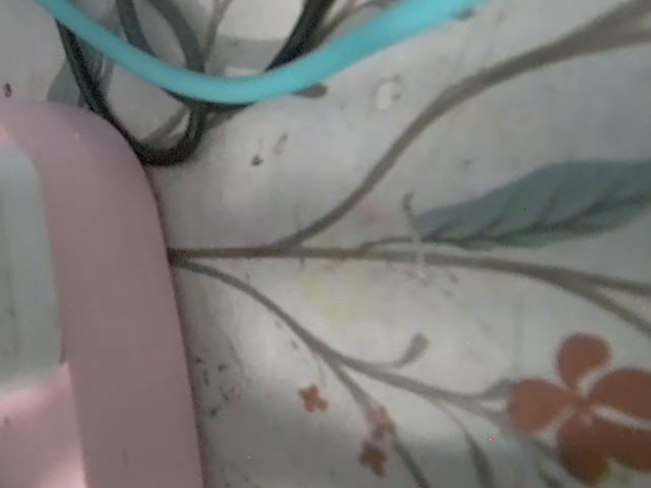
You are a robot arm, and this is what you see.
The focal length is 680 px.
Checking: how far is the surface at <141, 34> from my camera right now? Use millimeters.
approx. 113 millimeters
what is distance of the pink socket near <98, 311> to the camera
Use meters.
approx. 0.095 meters
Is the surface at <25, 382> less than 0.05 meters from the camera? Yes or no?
no
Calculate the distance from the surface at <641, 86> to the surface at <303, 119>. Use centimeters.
approx. 4.0 centimeters
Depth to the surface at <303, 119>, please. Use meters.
approx. 0.102 meters
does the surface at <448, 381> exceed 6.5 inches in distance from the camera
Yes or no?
no
